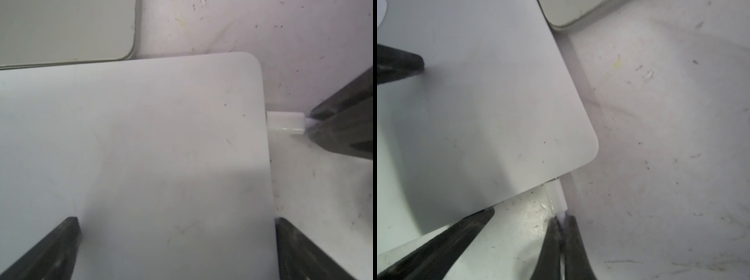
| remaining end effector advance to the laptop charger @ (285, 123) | 21 millimeters. |
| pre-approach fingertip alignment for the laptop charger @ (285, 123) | Right by 52 millimeters / up by 43 millimeters. |
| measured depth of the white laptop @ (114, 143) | 97 millimeters. |
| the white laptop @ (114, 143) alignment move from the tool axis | Left by 32 millimeters / up by 34 millimeters. |
